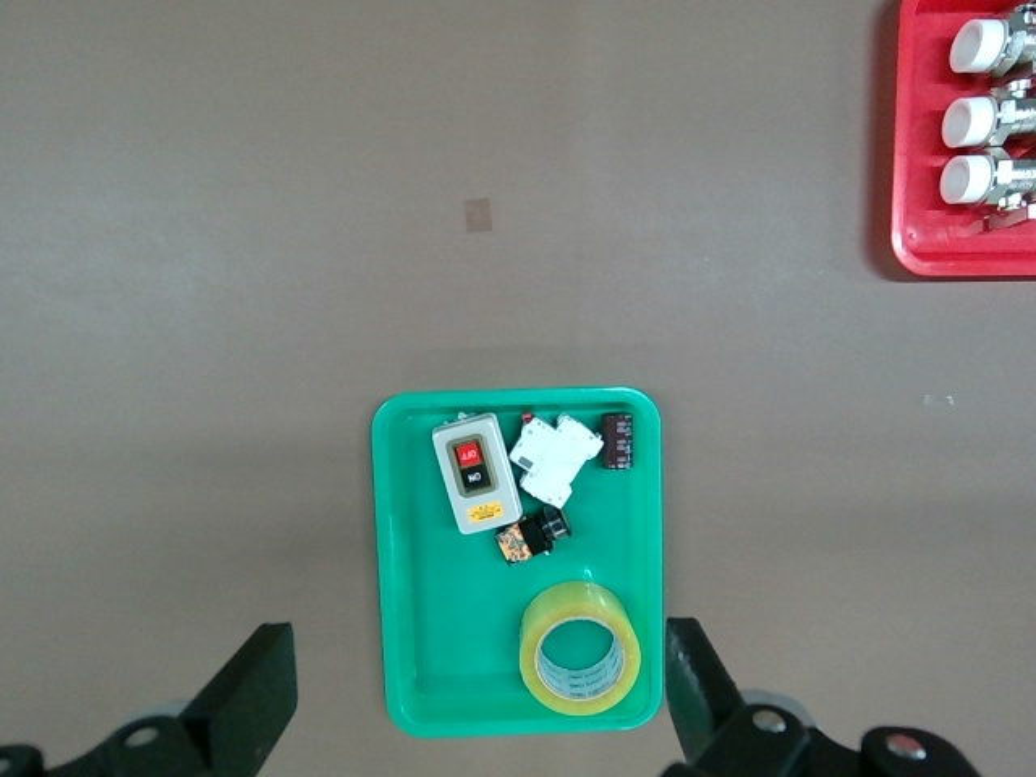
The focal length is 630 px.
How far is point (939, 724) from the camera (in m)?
0.637
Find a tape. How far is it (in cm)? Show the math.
Pixel: (573, 692)
Opposite edges: (580, 581), (580, 714)
Size in the image = 714 - 581 = 133 px
Actual size ~ 11.9 cm
Distance = focal length * actual size / size in the image = 630 * 11.9 / 133 = 56.4 cm
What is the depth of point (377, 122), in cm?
56.7
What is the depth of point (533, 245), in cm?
58.1
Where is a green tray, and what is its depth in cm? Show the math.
Pixel: (455, 602)
Opposite edges: (515, 389), (526, 732)
Size in the image = sqrt((526 - 515)**2 + (732 - 389)**2) = 343 px
Actual size ~ 33.4 cm
Distance = focal length * actual size / size in the image = 630 * 33.4 / 343 = 61.3 cm
